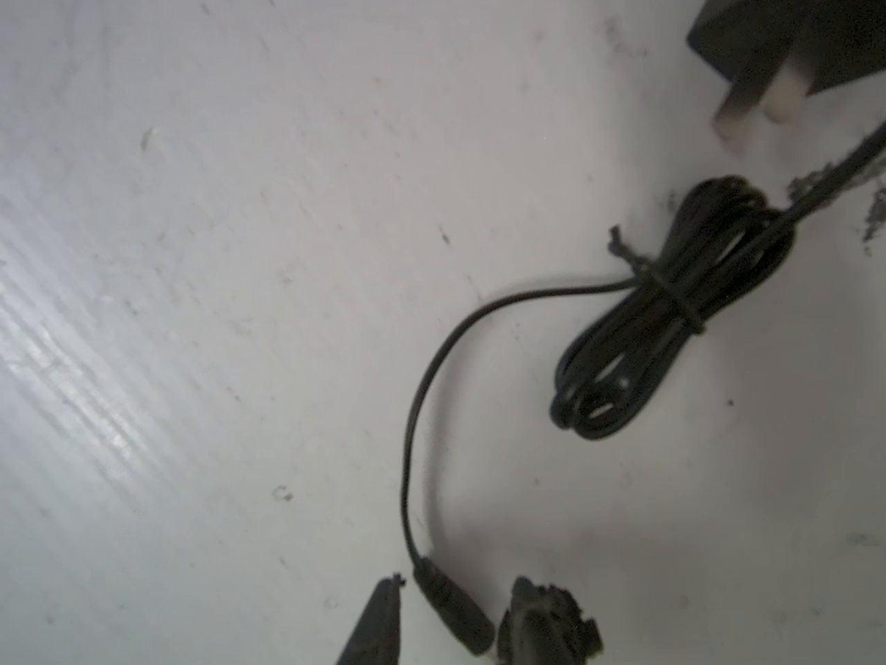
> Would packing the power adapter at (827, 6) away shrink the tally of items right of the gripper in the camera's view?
Yes.
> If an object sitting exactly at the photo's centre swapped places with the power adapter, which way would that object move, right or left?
Right.
